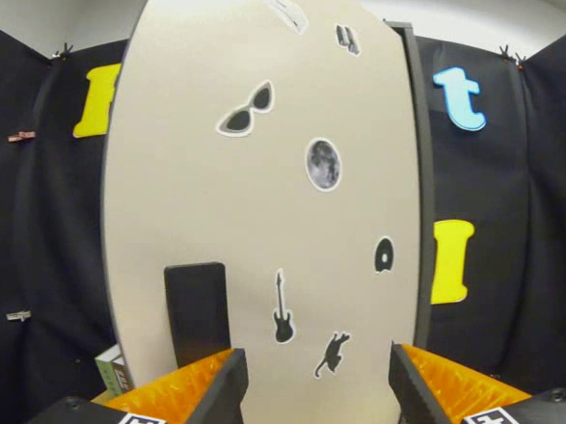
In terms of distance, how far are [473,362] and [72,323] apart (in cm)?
83.6

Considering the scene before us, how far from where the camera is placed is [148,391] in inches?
3.38

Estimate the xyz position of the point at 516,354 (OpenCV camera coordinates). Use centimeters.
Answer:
(41.6, 29.8, 38.8)

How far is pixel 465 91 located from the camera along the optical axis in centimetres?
43.3

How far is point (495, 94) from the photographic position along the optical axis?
439mm

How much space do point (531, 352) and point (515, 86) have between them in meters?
0.577

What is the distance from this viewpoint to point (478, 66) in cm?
44.6

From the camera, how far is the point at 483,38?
19.88 inches

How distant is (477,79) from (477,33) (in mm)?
243

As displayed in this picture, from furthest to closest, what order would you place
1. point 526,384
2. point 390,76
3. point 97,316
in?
point 97,316 → point 526,384 → point 390,76

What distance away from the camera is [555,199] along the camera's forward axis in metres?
0.363

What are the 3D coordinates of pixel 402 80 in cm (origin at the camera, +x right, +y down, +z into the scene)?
(7.9, -10.2, 18.2)

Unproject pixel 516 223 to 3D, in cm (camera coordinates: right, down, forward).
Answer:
(40.2, 2.2, 42.8)

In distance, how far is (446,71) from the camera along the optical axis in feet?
1.434

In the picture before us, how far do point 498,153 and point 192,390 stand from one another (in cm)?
56.2

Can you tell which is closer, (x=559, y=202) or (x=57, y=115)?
(x=559, y=202)

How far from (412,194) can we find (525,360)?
495 millimetres

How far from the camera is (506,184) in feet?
1.415

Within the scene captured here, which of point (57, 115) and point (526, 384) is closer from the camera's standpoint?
point (526, 384)

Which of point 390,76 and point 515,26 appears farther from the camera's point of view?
point 515,26

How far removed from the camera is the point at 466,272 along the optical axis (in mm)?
426

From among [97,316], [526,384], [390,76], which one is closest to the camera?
[390,76]

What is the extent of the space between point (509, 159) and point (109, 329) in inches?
32.99
